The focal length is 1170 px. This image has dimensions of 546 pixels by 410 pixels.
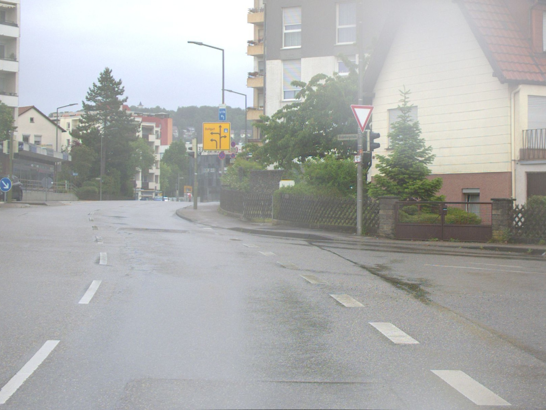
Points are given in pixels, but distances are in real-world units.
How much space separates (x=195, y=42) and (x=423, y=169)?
3218cm

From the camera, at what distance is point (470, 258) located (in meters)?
23.4

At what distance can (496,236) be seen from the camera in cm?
2908

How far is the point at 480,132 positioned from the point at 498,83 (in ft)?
5.27

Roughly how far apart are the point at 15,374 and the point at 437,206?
78.4ft

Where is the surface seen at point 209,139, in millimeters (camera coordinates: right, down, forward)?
(-3417, -3448, 62456)

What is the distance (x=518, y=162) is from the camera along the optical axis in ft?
107

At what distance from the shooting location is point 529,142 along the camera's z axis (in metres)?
32.5

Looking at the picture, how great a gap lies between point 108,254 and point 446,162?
1620 cm

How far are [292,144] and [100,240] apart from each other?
53.7 ft

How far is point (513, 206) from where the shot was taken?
94.1 feet

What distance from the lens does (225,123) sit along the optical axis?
62.5 metres

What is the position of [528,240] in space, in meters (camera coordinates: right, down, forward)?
(6.23, 0.86, 28.46)

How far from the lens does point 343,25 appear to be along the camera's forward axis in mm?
62955

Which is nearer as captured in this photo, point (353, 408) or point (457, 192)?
point (353, 408)

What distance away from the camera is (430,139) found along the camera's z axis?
32.4 metres

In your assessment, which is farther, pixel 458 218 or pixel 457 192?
pixel 457 192

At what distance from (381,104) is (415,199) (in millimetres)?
7740

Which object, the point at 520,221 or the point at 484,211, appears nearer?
the point at 520,221

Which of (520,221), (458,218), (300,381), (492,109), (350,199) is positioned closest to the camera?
(300,381)

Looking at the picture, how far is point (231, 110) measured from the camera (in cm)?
6258

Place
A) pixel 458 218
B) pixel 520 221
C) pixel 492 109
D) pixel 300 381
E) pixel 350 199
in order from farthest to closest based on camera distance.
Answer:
pixel 350 199 → pixel 492 109 → pixel 458 218 → pixel 520 221 → pixel 300 381

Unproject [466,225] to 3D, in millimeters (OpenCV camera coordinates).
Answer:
(4925, 516, 29699)
